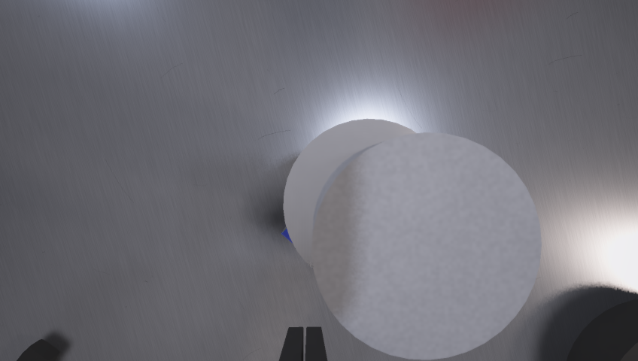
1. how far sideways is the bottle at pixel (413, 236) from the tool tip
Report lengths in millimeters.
16 mm right
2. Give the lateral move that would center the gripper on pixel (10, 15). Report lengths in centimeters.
17.1 cm left
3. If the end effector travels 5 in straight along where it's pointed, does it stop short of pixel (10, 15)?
no
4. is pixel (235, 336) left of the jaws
yes
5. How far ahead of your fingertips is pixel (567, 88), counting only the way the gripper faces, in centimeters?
7.3 cm
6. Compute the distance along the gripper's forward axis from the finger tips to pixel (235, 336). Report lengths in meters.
0.075 m
